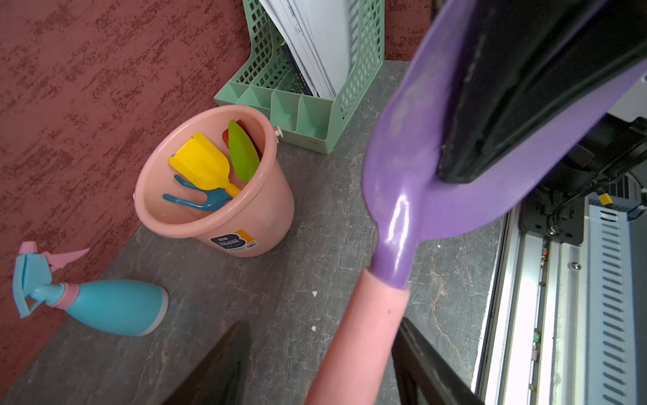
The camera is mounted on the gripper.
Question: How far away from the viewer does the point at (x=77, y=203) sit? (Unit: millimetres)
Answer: Its depth is about 465 millimetres.

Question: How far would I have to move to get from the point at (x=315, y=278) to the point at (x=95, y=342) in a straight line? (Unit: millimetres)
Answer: Approximately 444 millimetres.

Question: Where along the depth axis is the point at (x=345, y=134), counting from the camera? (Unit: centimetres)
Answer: Depth: 53.9 centimetres.

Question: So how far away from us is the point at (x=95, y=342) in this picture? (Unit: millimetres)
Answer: Close to 434 millimetres.

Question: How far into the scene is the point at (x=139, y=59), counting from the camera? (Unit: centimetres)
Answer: About 48.8 centimetres.

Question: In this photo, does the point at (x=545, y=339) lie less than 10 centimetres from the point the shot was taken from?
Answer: no

